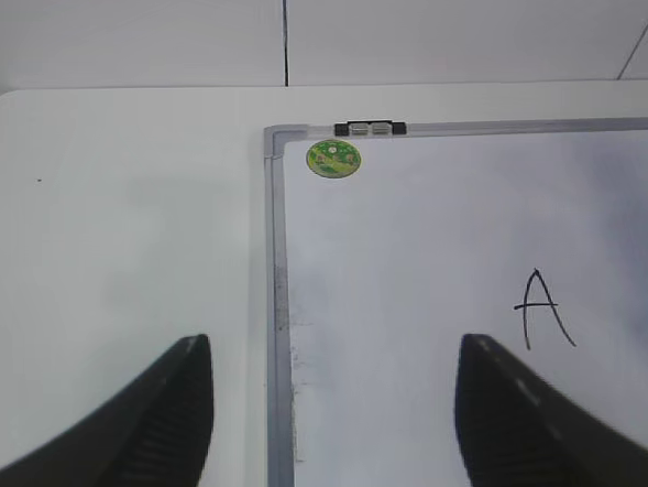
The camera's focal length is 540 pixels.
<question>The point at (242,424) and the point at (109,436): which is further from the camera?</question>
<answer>The point at (242,424), I'd say.</answer>
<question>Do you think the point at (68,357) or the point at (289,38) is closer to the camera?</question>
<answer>The point at (68,357).</answer>
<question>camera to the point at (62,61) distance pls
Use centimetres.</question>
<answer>56.5 cm, roughly.</answer>
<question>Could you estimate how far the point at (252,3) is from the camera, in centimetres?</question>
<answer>Maybe 53.0 cm.</answer>
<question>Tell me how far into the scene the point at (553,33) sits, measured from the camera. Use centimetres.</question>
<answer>It's 58.2 cm away.</answer>
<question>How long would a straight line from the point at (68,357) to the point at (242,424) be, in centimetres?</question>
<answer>About 14.1 cm.</answer>
